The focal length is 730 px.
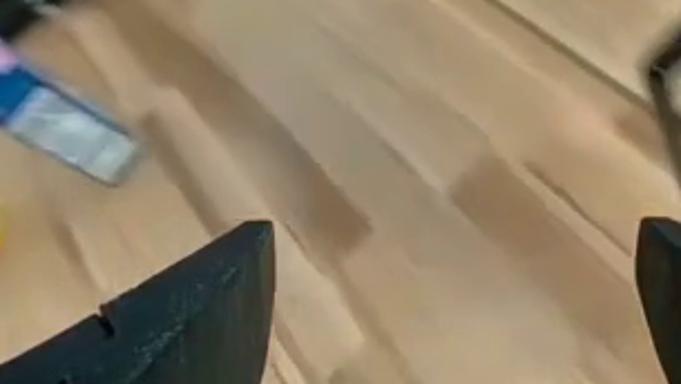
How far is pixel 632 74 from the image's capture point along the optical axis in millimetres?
242

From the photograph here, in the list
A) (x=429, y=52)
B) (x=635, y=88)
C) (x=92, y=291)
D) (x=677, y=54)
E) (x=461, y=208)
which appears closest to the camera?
(x=677, y=54)

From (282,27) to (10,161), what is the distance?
279 mm

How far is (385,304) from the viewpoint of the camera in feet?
1.39

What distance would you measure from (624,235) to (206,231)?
0.28m

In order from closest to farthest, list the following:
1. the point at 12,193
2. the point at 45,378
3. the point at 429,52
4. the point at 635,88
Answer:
the point at 45,378 < the point at 635,88 < the point at 429,52 < the point at 12,193

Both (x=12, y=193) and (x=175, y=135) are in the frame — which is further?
(x=12, y=193)

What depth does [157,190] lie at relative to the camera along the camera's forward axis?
54.9 centimetres

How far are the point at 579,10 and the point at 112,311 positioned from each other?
0.756 feet

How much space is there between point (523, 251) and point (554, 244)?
0.057ft

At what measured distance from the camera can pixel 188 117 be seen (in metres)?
0.56

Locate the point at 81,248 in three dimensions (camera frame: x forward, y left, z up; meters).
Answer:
(0.564, 0.193, -0.041)

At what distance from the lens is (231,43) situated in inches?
22.58

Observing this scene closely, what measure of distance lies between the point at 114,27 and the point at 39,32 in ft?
0.35

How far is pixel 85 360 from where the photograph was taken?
0.224 ft

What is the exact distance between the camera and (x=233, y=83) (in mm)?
555

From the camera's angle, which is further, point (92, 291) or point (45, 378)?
point (92, 291)

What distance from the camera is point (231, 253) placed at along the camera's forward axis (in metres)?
0.10

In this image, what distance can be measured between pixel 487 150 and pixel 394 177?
0.06m

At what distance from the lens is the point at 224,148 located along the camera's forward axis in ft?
1.75

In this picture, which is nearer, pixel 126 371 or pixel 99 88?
pixel 126 371

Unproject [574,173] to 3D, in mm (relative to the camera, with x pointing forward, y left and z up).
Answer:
(396, -131, 11)

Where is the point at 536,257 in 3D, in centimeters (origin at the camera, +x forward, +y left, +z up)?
(38.9, -10.6, -3.5)
